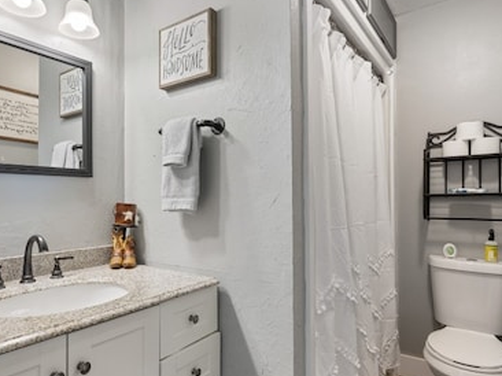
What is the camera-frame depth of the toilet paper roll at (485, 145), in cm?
195.8
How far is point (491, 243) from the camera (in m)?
1.969
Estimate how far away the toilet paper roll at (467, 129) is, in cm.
200.9
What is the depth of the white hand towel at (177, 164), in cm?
133.3
